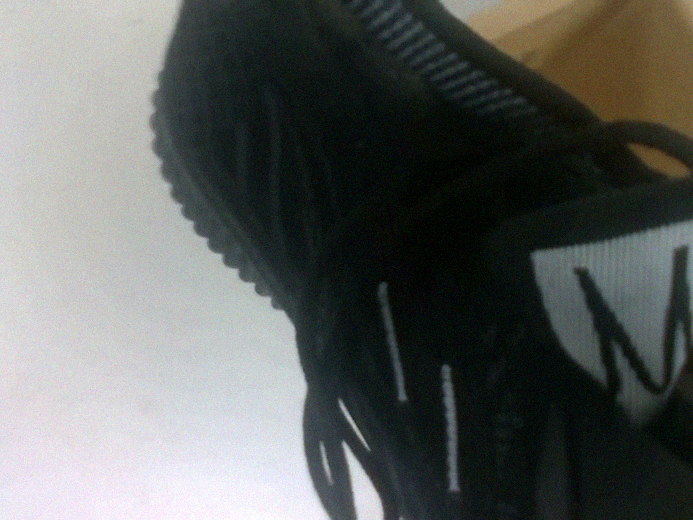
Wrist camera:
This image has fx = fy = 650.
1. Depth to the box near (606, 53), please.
~38.7 cm
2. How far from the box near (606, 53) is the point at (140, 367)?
~32.3 cm
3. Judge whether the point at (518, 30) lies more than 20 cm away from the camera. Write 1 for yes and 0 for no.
1
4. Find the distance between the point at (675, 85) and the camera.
~36.3 cm
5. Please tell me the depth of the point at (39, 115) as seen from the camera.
~38.7 cm
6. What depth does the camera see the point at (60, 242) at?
~36.8 cm
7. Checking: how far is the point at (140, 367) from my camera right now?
~35.9 cm
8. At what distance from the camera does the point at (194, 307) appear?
~37.6 cm
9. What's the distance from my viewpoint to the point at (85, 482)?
~33.7 cm
